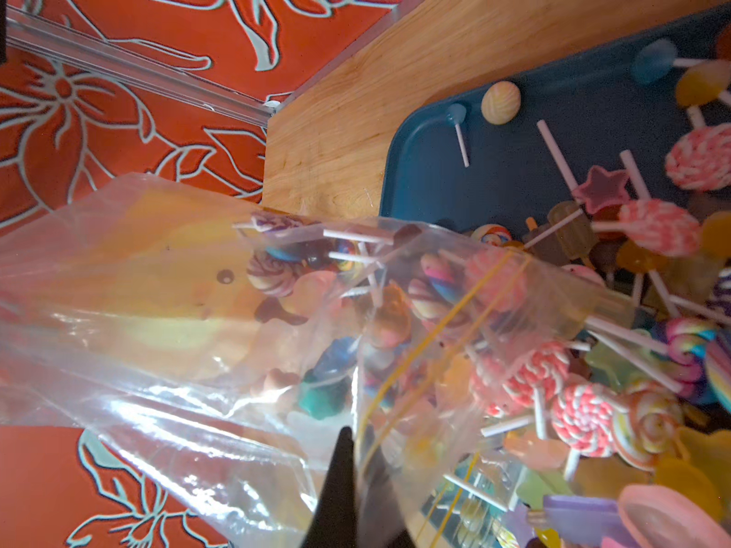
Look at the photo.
up-down alignment to the blue tray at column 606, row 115, tool frame: Up: 0.083 metres.
the blue tray side relative to gripper (left/right): Right.
forward reach from fingertips to the blue tray: 0.102 metres.
